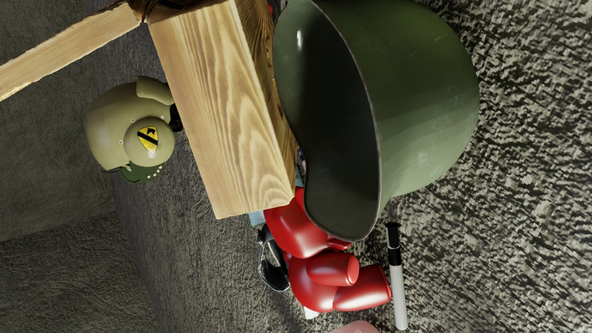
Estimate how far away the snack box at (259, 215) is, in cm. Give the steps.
Opposite edges: (250, 223), (302, 175)
Actual size across the line of sight ≈ 12.1 cm
Size in pixels = √((302 - 250)² + (223 - 175)²) = 71 px
Focal length ≈ 550 px
Depth = focal length · actual size / size in pixels = 550 · 12.1 / 71 = 93.7 cm
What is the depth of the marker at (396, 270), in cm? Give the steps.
Opposite edges: (392, 222), (400, 330)
Actual size across the line of sight ≈ 13.4 cm
Size in pixels = √((400 - 392)² + (330 - 222)²) = 108 px
Depth = focal length · actual size / size in pixels = 550 · 13.4 / 108 = 68.2 cm
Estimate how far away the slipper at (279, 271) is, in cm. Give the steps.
Opposite edges: (258, 230), (311, 319)
Actual size across the line of sight ≈ 17.5 cm
Size in pixels = √((311 - 258)² + (319 - 230)²) = 104 px
Depth = focal length · actual size / size in pixels = 550 · 17.5 / 104 = 92.5 cm
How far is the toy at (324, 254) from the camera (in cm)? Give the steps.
Opposite edges: (266, 209), (364, 309)
Actual size across the line of sight ≈ 18.5 cm
Size in pixels = √((364 - 266)² + (309 - 209)²) = 140 px
Depth = focal length · actual size / size in pixels = 550 · 18.5 / 140 = 72.7 cm
